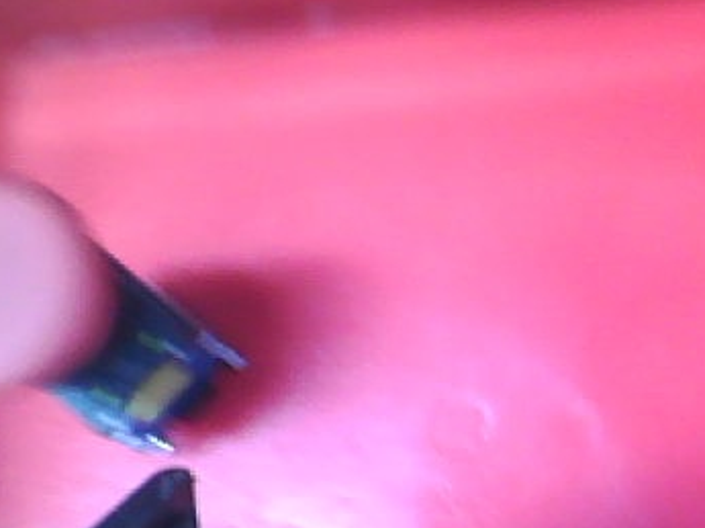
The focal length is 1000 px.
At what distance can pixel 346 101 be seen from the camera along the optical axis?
0.259m

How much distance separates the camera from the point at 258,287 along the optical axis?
250 millimetres

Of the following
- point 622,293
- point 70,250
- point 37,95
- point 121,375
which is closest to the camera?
point 70,250

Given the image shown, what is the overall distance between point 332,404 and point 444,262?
0.043 meters

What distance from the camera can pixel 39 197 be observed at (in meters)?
0.178

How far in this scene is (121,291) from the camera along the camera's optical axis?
0.201 metres

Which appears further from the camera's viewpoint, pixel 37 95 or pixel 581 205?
pixel 37 95

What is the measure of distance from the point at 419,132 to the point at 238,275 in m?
0.058

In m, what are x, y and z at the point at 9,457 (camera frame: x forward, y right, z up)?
(0.249, -0.080, -0.046)

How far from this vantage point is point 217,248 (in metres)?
0.255

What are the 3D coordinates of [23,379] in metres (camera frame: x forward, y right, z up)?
(0.177, -0.055, -0.019)

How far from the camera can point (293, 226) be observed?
0.253 m

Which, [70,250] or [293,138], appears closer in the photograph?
[70,250]

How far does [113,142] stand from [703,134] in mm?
150

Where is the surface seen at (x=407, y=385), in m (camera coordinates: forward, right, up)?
(0.236, 0.013, -0.029)

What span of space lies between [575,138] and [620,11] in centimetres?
3.6

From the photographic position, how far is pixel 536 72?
0.251 meters

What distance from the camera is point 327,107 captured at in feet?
0.852

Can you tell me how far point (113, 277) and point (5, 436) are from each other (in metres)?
0.079

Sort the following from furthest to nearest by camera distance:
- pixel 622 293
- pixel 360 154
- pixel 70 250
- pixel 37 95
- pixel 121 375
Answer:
pixel 37 95, pixel 360 154, pixel 622 293, pixel 121 375, pixel 70 250

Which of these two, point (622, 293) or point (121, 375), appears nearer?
point (121, 375)

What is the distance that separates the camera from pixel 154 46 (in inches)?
10.72

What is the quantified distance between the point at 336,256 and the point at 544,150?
5.8 cm
